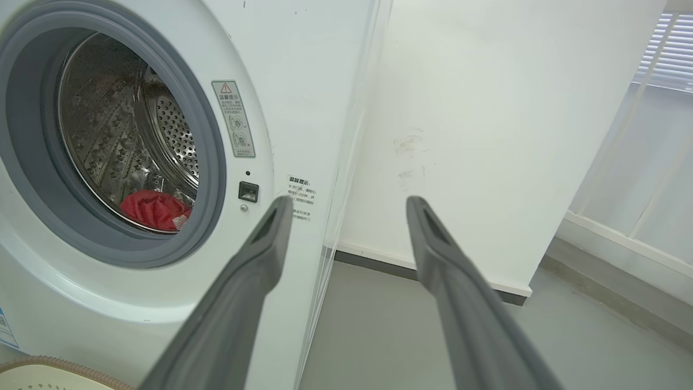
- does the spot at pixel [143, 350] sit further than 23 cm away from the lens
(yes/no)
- Yes
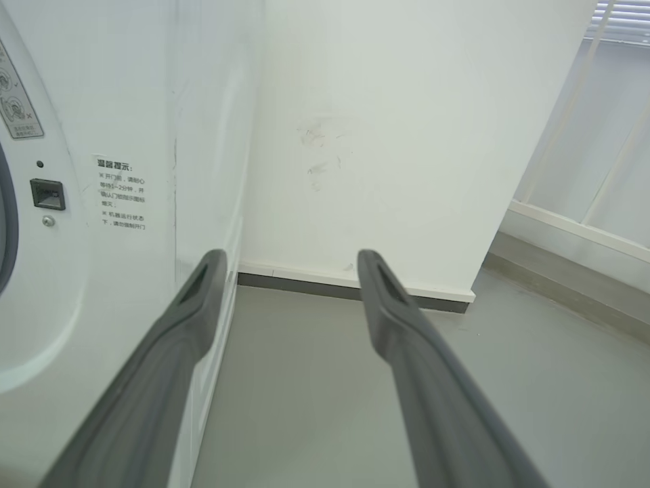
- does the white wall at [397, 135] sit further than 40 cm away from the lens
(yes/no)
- Yes
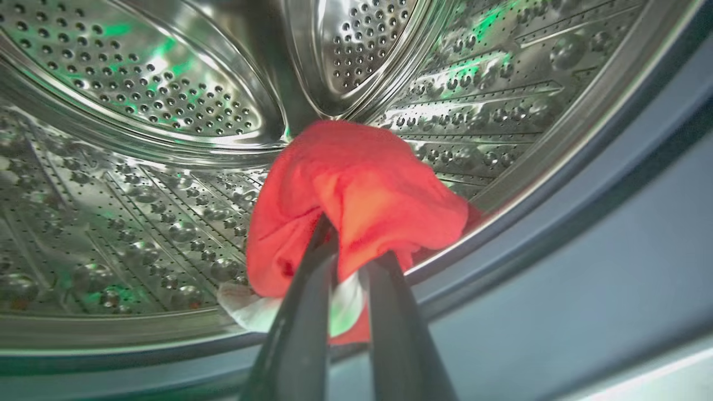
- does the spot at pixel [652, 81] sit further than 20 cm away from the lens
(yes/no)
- No
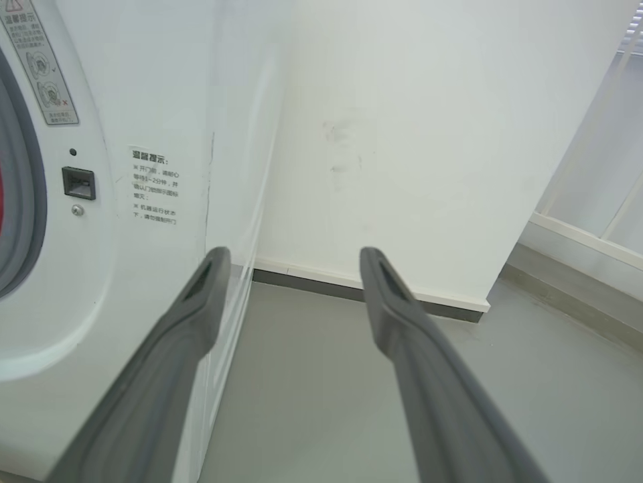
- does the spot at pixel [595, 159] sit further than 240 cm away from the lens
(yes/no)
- No
